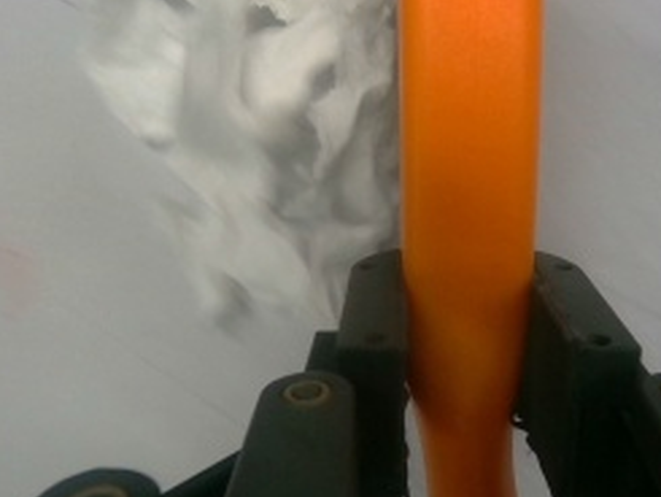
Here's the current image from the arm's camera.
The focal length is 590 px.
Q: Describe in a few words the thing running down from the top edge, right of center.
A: A smooth orange bar, possibly a handle
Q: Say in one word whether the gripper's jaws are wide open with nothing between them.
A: No
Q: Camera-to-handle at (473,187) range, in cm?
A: 8.8 centimetres, roughly.
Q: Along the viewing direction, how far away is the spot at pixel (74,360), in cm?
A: 21.4 centimetres, roughly.
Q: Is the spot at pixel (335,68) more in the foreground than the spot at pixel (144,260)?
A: yes
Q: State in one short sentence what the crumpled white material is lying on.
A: It is lying on a pale, whitish surface.
